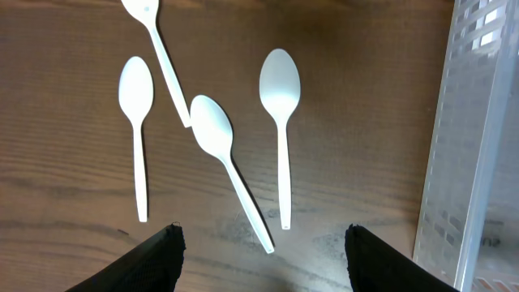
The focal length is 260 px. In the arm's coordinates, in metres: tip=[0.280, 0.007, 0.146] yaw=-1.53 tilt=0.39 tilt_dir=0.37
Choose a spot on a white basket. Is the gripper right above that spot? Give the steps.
White basket: at (469, 255)
Spot straight below the gripper: (282, 167)
Gap right in the picture ≈ 0.116 m
Gap up in the picture ≈ -0.035 m
Picture right, in the arm's axes = (cos(yaw), sin(yaw)) = (cos(-1.53), sin(-1.53)) = (0.041, -0.999)
Picture up, in the arm's axes = (-sin(yaw), cos(yaw)) = (0.999, 0.041)
Move = gap right × picture right + gap up × picture up = 0.116 × (0.041, -0.999) + (-0.035) × (0.999, 0.041) = (-0.030, -0.117) m
Target = tip + move = (0.280, 0.007) + (-0.030, -0.117) = (0.250, -0.110) m
Distance to move = √((-0.030)² + (-0.117)²) = 0.121 m
Lined up (within 0.02 m)? 0.121 ≥ 0.02, so no
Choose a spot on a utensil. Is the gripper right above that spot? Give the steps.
Utensil: at (280, 83)
Spot straight below the gripper: (282, 167)
Gap right in the picture ≈ -0.003 m
Gap up in the picture ≈ 0.077 m
Picture right, in the arm's axes = (cos(yaw), sin(yaw)) = (cos(-1.53), sin(-1.53)) = (0.041, -0.999)
Picture up, in the arm's axes = (-sin(yaw), cos(yaw)) = (0.999, 0.041)
Move = gap right × picture right + gap up × picture up = -0.003 × (0.041, -0.999) + 0.077 × (0.999, 0.041) = (0.077, 0.006) m
Target = tip + move = (0.280, 0.007) + (0.077, 0.006) = (0.357, 0.013) m
Distance to move = √(0.077² + 0.006²) = 0.077 m
Lined up (within 0.02 m)? 0.077 ≥ 0.02, so no
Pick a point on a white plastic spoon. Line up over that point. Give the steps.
White plastic spoon: at (135, 82)
Spot straight below the gripper: (282, 167)
Gap right in the picture ≈ -0.147 m
Gap up in the picture ≈ 0.081 m
Picture right, in the arm's axes = (cos(yaw), sin(yaw)) = (cos(-1.53), sin(-1.53)) = (0.041, -0.999)
Picture up, in the arm's axes = (-sin(yaw), cos(yaw)) = (0.999, 0.041)
Move = gap right × picture right + gap up × picture up = -0.147 × (0.041, -0.999) + 0.081 × (0.999, 0.041) = (0.075, 0.150) m
Target = tip + move = (0.280, 0.007) + (0.075, 0.150) = (0.355, 0.157) m
Distance to move = √(0.075² + 0.150²) = 0.168 m
Lined up already (within 0.02 m)? 0.168 ≥ 0.02, so no
